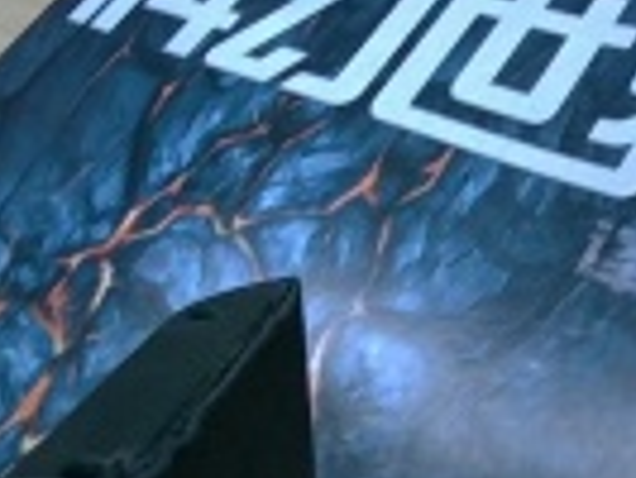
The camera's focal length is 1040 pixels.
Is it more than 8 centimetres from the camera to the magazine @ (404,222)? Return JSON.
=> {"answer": true}
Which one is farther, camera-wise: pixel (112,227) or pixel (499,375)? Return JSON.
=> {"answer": "pixel (112,227)"}
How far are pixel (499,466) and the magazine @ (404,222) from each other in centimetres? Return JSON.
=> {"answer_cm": 4.9}
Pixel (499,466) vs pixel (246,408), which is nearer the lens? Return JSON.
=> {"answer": "pixel (246,408)"}
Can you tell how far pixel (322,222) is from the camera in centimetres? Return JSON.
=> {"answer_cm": 18.3}
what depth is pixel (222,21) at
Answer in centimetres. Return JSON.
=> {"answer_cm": 22.7}
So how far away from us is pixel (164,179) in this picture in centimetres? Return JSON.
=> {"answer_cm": 20.6}
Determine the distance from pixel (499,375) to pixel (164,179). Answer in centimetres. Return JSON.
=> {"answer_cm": 8.2}
